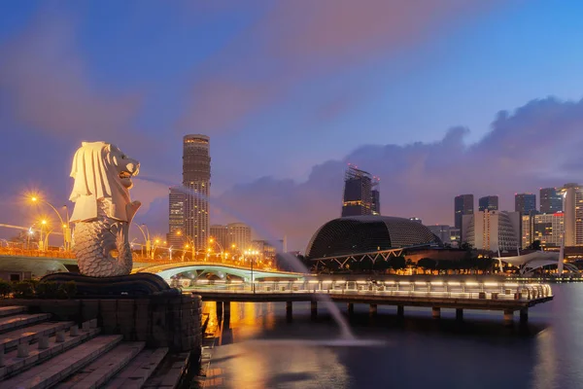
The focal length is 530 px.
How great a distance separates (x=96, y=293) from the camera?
88.6 feet

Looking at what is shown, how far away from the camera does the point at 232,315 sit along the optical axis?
61.6 metres

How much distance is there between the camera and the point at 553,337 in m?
41.7

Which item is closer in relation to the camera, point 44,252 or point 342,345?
point 342,345

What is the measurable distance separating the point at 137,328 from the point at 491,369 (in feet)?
64.2

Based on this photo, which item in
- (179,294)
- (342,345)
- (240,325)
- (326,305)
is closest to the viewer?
(179,294)

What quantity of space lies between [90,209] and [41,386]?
14323mm

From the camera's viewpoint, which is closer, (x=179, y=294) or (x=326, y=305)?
(x=179, y=294)

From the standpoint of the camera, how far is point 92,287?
27141mm

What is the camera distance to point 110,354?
21.6 meters

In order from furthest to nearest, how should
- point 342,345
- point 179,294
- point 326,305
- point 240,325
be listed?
point 326,305 > point 240,325 > point 342,345 > point 179,294

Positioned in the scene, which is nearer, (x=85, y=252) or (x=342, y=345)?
(x=85, y=252)

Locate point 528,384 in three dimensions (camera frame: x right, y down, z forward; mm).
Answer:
(12051, 9675, 27141)

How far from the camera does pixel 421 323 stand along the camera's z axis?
162ft

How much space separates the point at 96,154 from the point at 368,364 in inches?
768

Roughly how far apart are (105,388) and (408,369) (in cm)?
1843

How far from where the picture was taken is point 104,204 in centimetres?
2848

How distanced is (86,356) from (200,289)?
33.8 metres

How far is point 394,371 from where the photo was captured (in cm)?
2955

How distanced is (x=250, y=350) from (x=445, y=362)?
41.8ft

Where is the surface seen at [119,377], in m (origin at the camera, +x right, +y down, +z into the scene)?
(-6.21, 6.60, 19.19)

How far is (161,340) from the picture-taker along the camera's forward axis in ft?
84.9

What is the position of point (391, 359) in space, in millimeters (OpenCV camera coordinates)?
(6150, 10170, 32906)
